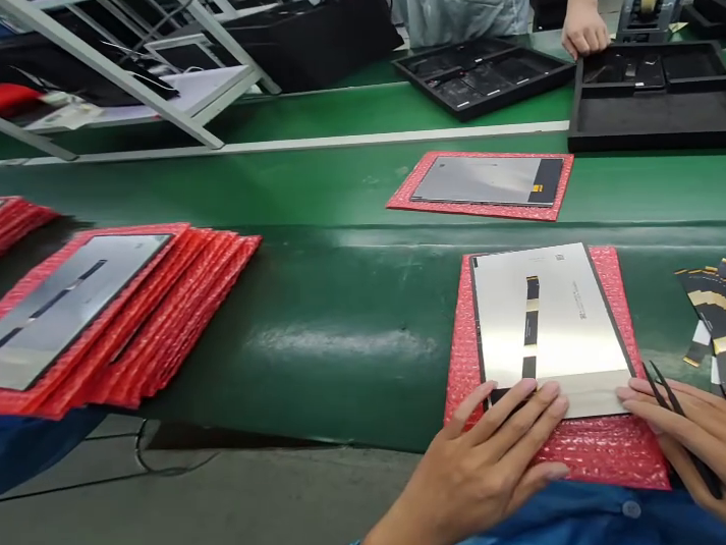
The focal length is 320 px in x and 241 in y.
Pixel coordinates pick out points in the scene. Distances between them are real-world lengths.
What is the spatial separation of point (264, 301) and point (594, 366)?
0.452 m

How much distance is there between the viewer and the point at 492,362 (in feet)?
1.053

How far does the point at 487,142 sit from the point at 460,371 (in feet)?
1.617

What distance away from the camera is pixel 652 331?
0.254m

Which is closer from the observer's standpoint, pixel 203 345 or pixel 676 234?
pixel 676 234

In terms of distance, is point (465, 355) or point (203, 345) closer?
point (465, 355)

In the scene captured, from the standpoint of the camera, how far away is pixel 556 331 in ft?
0.977

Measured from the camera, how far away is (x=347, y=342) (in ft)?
1.458

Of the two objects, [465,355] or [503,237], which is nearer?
[465,355]

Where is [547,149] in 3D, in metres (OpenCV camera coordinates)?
(0.295, -0.279, 0.455)

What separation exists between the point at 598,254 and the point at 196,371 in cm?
54.0

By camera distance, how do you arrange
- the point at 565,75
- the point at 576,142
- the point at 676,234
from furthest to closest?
the point at 565,75, the point at 576,142, the point at 676,234

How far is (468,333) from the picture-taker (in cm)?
35.0

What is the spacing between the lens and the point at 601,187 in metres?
0.365

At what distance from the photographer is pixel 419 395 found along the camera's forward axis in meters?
0.358

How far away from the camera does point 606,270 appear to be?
292 millimetres

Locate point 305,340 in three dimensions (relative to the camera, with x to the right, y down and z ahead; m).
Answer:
(-0.061, 0.110, 0.478)

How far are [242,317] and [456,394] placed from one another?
34.2cm

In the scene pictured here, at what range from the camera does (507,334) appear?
325 mm

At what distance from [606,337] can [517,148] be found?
443 mm

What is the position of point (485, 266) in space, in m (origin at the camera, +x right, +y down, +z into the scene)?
(0.142, -0.007, 0.373)

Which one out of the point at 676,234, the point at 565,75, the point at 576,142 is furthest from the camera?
the point at 565,75

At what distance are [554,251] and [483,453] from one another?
266 millimetres
